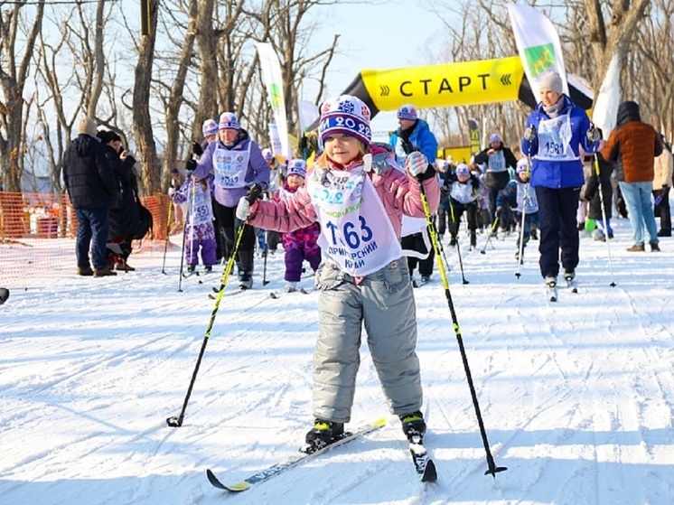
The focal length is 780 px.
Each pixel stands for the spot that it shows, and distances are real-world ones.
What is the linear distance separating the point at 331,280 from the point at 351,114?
76cm

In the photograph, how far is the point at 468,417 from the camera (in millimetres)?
3859

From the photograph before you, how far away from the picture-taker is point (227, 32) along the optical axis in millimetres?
19109

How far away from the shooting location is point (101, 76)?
1906cm

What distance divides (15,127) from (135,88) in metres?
4.84

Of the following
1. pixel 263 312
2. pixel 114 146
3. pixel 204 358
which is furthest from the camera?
pixel 114 146

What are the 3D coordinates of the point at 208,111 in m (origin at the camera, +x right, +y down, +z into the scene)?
(-3.11, -3.40, 18.86)

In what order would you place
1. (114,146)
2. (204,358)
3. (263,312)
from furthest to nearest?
(114,146)
(263,312)
(204,358)

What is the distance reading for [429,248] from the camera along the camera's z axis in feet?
14.4

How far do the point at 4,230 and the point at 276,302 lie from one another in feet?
27.1

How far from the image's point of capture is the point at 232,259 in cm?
409

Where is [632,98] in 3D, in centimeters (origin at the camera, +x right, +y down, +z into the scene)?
(1462, -759, 3862)

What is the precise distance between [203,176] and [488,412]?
572 centimetres

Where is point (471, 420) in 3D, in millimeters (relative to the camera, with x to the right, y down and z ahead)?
(655, 821, 3818)

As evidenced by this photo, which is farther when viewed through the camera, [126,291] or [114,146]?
[114,146]

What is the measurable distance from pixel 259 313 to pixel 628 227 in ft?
41.5

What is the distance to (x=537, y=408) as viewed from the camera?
3.97 m

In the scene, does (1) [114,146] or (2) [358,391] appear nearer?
(2) [358,391]

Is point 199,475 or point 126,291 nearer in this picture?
point 199,475

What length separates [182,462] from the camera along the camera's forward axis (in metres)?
3.32

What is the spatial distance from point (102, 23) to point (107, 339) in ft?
46.6

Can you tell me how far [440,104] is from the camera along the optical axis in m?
18.2

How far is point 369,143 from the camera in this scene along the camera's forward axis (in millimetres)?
3615
